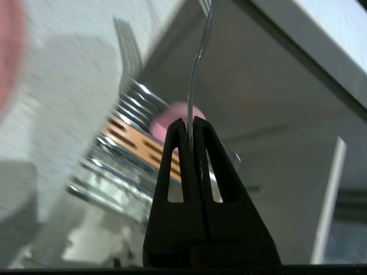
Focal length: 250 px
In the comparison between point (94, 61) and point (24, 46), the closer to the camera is point (24, 46).
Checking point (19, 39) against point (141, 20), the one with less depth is point (19, 39).
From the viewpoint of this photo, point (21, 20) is 0.163 m away.
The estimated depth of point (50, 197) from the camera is 0.158 m.
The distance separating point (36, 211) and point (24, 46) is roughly 0.112 m.
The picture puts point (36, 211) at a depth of 0.153 m.
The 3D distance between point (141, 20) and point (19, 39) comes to 0.101 m.
